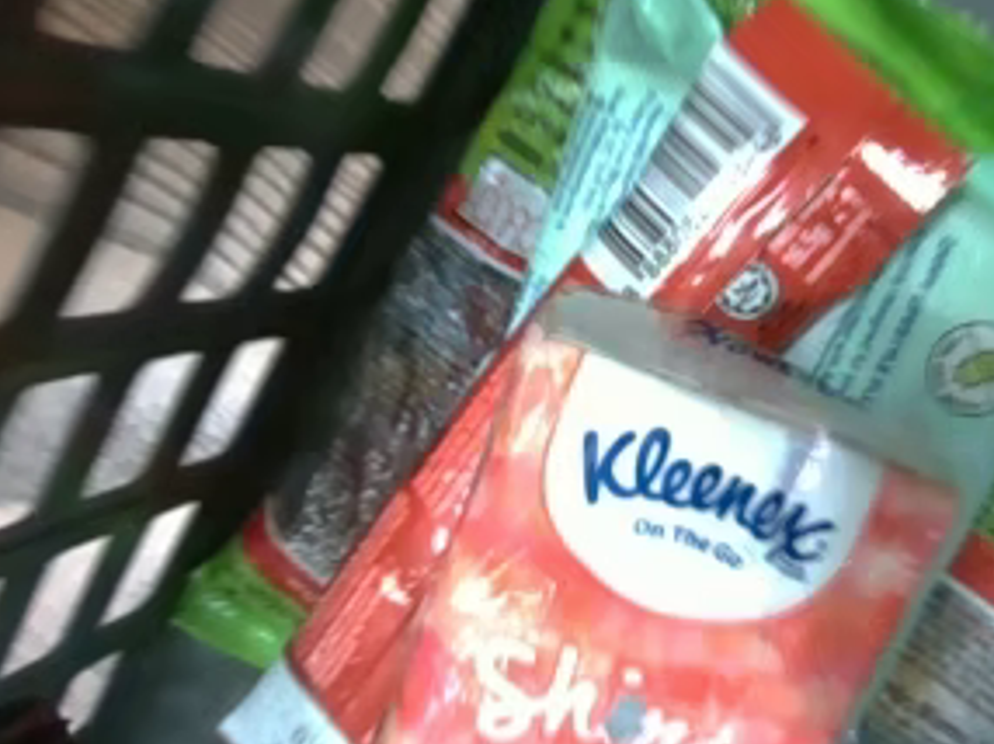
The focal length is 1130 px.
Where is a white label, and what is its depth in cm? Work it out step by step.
Pixel: (703, 498)
Endpoints: (551, 456), (842, 561)
Apparent size = √((842 - 551)² + (561 - 456)²) = 309 px
Actual size ≈ 3.5 cm
Distance from the camera = focal length × actual size / apparent size = 1130 × 3.5 / 309 = 12.8 cm
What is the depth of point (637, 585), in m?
0.129
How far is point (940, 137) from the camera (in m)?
0.145
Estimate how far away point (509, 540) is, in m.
0.129
